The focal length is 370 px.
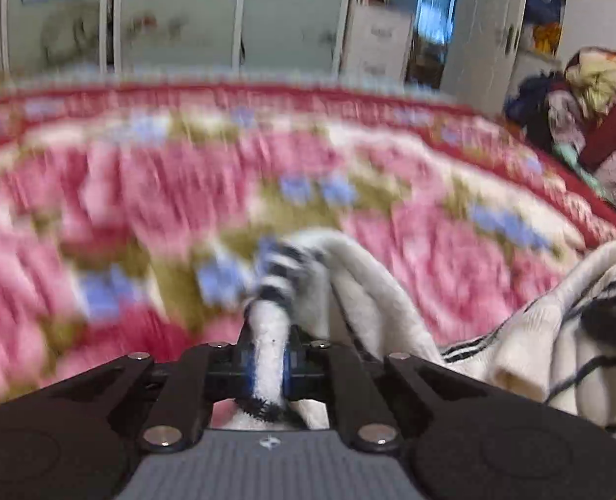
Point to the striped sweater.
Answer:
(374, 291)

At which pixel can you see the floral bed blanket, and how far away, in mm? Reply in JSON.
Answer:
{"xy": [31, 251], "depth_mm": 295}

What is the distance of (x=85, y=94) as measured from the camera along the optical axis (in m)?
0.75

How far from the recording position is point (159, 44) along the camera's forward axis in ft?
5.55

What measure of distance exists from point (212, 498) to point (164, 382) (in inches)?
1.79

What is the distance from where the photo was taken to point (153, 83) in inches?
33.53

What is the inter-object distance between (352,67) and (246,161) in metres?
1.81

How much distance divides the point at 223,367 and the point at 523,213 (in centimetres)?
59.3

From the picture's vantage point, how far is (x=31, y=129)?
54.7 cm

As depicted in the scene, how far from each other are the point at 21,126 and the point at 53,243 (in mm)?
484

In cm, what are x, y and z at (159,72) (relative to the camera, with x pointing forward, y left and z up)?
(97.8, 45.5, 55.9)

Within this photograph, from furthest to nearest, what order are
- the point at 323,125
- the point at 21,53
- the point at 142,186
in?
1. the point at 21,53
2. the point at 323,125
3. the point at 142,186

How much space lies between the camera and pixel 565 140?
132.6 centimetres

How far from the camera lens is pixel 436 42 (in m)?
2.82

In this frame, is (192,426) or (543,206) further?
(543,206)

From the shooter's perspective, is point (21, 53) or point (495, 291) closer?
point (495, 291)

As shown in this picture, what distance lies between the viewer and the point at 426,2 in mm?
2527

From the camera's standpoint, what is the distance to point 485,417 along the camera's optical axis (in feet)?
0.20

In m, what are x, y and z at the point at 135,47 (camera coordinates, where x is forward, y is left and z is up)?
(1.667, 0.948, 1.152)
